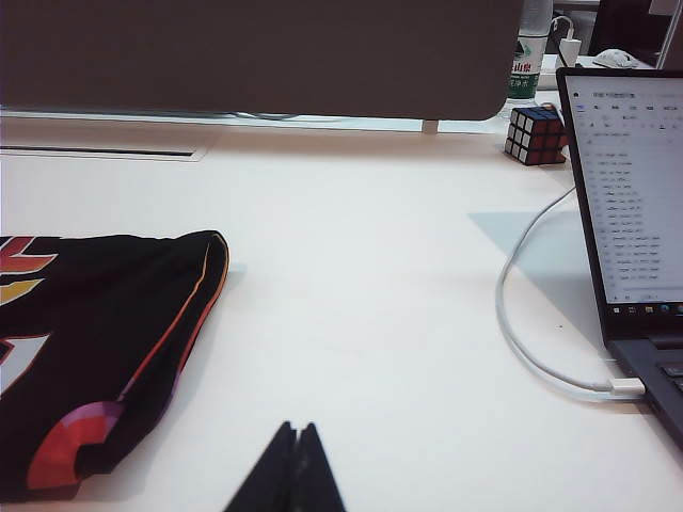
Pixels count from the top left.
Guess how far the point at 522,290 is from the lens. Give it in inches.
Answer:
Somewhere near 15.4 inches.
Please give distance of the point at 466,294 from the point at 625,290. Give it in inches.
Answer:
Close to 4.3 inches.
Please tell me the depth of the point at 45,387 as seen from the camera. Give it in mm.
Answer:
Maybe 264 millimeters.
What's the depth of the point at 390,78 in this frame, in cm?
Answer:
Its depth is about 68.1 centimeters.
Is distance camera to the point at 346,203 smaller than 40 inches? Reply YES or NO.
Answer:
YES.
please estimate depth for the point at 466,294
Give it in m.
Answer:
0.385 meters from the camera.
